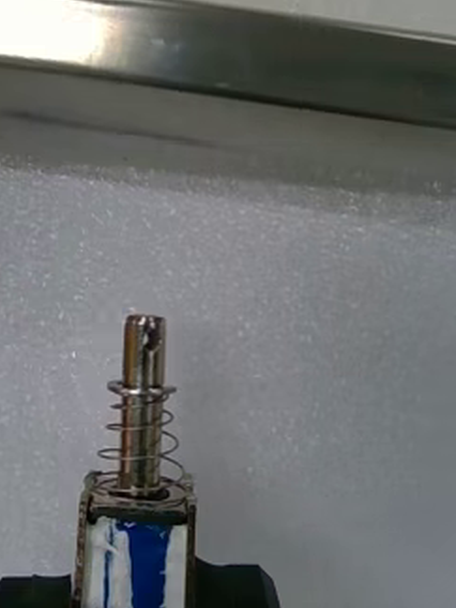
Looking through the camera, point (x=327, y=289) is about 13 centimetres away.
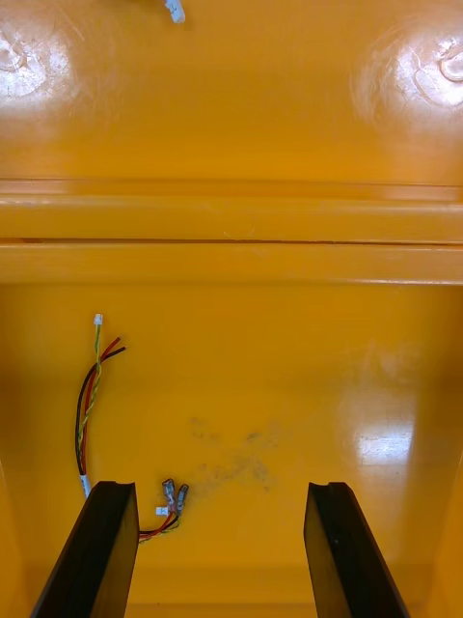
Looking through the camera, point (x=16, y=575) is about 27 centimetres away.
